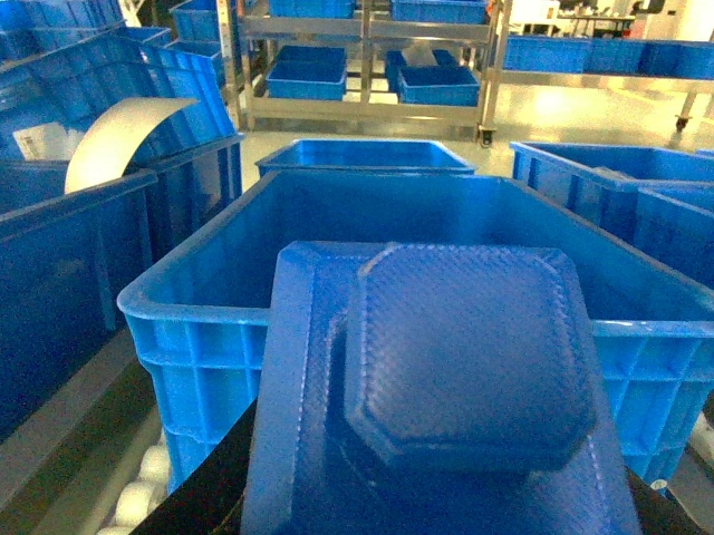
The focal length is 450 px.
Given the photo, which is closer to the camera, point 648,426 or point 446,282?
point 446,282

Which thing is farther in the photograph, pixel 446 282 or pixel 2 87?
pixel 2 87

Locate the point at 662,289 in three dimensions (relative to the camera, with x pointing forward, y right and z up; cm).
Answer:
(28.4, 18.5, -0.6)

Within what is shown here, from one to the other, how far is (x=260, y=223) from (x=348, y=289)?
438mm

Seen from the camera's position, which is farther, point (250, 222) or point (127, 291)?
point (250, 222)

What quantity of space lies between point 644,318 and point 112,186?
50.0 centimetres

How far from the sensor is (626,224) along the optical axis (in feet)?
1.979

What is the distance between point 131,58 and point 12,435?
502mm

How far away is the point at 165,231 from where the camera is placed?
637mm

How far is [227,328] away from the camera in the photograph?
21.2 cm

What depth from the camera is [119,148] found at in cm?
51.9

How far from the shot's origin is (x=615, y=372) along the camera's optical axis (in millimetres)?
228

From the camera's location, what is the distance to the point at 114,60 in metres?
0.588

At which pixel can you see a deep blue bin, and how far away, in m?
(202, 292), 0.305 m

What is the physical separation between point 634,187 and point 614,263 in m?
0.316

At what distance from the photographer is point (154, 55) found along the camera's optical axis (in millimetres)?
675

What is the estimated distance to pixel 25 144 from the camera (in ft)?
2.005

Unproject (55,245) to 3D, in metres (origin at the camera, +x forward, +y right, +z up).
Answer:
(0.403, -0.281, 0.030)
